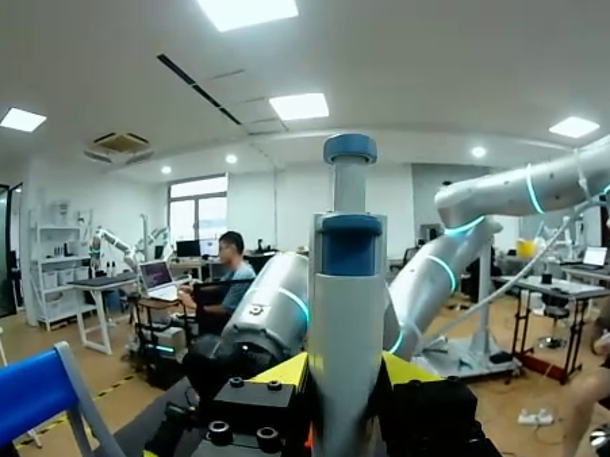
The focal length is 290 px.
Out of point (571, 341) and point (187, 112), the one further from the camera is point (187, 112).
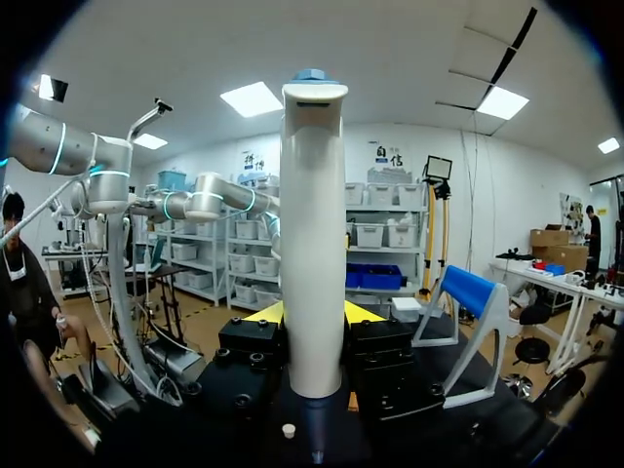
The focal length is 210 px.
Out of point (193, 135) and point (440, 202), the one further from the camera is point (193, 135).
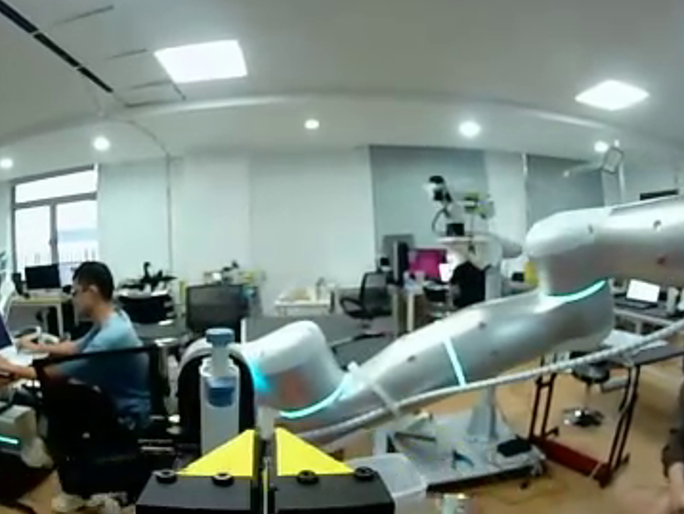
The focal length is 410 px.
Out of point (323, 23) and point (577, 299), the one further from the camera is point (323, 23).
